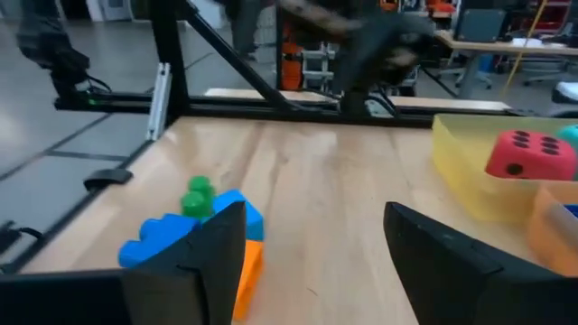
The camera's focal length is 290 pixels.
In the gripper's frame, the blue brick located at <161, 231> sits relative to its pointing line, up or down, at 10.9 cm down.
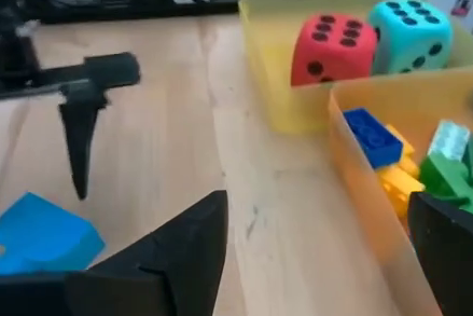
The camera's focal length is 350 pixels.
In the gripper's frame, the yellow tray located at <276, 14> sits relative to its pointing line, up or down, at 5.7 cm up.
